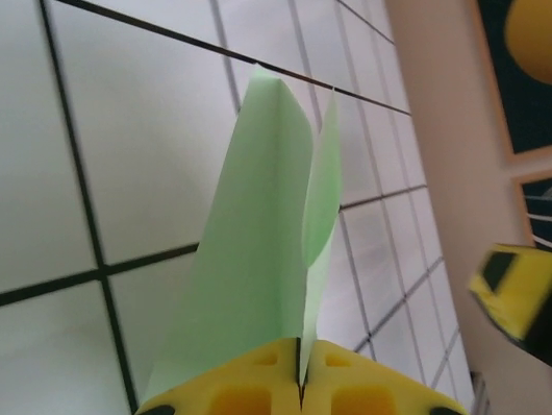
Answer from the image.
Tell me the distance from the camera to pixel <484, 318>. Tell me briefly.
Maybe 60.8 cm.
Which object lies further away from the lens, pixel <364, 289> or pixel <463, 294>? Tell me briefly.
Pixel <463, 294>, I'd say.
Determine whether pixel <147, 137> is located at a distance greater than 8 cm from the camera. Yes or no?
yes
